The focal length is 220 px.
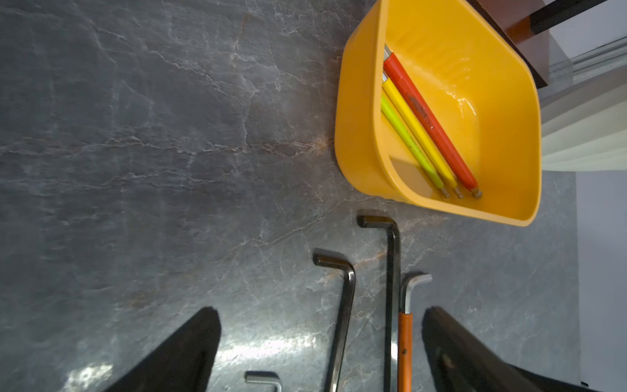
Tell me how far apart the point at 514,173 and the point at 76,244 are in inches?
14.84

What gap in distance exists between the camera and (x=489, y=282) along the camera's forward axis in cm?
30.5

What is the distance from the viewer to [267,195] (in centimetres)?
16.3

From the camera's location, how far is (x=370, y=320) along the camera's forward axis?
204 millimetres

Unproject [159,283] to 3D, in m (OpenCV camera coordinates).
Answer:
(-0.089, 0.047, 0.132)

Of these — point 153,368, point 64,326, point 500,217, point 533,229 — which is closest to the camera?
point 153,368

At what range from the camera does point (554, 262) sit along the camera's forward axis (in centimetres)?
42.3

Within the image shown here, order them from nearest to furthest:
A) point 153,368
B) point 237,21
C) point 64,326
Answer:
point 153,368, point 64,326, point 237,21

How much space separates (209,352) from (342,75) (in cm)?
18.9

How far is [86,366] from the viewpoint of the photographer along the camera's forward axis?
116 millimetres

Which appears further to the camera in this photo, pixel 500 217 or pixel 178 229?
pixel 500 217

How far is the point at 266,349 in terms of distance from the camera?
6.26 inches

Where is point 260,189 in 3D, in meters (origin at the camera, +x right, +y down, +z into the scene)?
(-0.038, -0.004, 0.161)

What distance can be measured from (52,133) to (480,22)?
30.7 cm

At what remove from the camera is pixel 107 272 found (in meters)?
0.121

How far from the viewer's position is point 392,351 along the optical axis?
0.677 feet

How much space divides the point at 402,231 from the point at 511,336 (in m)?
0.277

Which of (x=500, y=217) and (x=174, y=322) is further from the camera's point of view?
(x=500, y=217)

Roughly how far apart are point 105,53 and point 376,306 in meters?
0.256

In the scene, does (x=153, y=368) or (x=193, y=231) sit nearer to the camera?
(x=153, y=368)

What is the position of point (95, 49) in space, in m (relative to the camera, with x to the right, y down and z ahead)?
(-0.117, -0.074, 0.121)

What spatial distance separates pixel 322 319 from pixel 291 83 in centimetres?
17.7

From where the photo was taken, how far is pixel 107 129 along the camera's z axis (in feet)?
0.403
